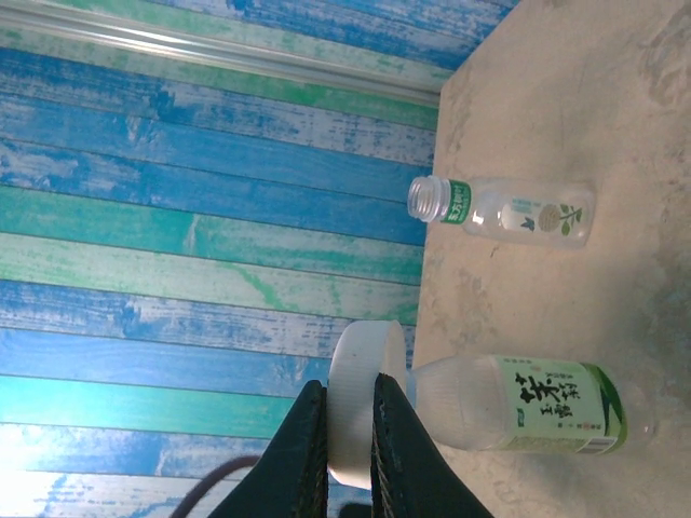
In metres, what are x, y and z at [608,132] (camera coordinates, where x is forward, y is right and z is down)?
(0.373, 0.234, -0.111)

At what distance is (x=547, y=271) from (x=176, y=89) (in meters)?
0.718

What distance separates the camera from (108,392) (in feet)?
2.465

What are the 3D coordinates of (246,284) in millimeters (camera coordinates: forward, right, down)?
(798, -186, 52)

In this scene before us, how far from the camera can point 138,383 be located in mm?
760

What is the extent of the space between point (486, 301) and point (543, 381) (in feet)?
0.867

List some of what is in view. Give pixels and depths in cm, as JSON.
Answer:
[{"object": "short bottle", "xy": [499, 209], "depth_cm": 36.3}, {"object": "taller green-label bottle", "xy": [540, 405], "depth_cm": 27.6}, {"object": "white bottle cap", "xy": [364, 398], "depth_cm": 9.0}]

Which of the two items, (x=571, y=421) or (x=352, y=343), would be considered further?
(x=571, y=421)

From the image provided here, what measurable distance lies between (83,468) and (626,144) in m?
0.929

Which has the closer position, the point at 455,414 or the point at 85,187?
the point at 455,414

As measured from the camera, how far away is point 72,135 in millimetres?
758

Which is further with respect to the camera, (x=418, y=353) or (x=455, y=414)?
(x=418, y=353)

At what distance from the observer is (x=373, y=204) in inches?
33.37

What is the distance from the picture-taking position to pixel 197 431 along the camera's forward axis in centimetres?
77.4

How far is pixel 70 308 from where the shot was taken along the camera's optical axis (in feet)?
2.446

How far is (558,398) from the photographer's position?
0.924 ft

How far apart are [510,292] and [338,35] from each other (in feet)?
1.728

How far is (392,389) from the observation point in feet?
0.275
